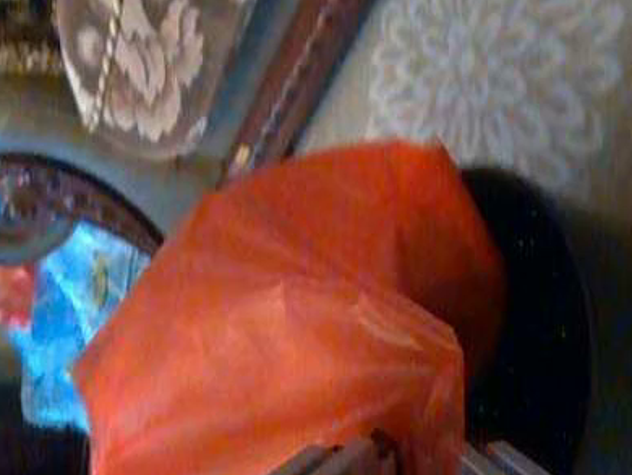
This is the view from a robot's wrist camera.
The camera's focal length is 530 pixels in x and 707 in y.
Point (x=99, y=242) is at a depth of 116.1 cm.
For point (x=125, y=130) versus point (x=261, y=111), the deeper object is point (x=261, y=111).
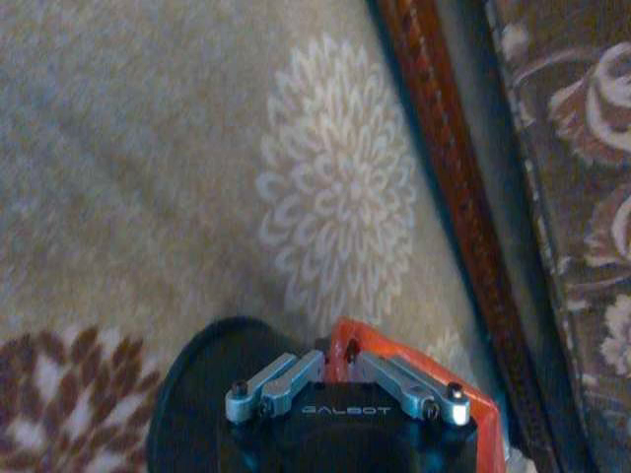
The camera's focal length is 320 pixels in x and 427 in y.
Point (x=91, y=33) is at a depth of 34.8 cm.
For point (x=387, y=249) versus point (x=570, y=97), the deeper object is point (x=387, y=249).
